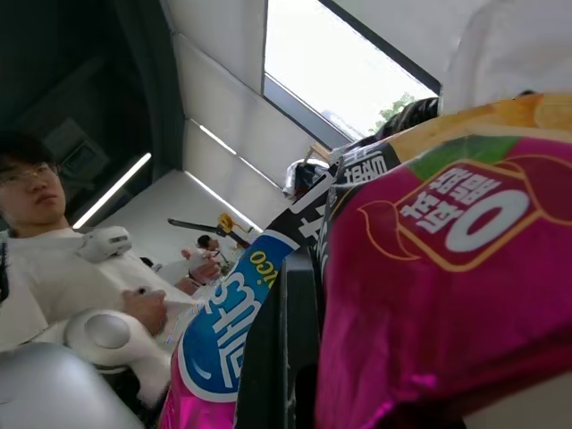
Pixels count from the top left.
Operator: depth from camera for the point at (x=398, y=199)
Report lengths in inches.
Robot: 2.8 inches
Operator: So how far away from us is the point at (x=458, y=201) in this picture? Report lengths in inches.
Robot: 2.5 inches
Operator: Which sits closer to the camera, the point at (x=517, y=343) or the point at (x=231, y=299), in this frame?
Robot: the point at (x=517, y=343)
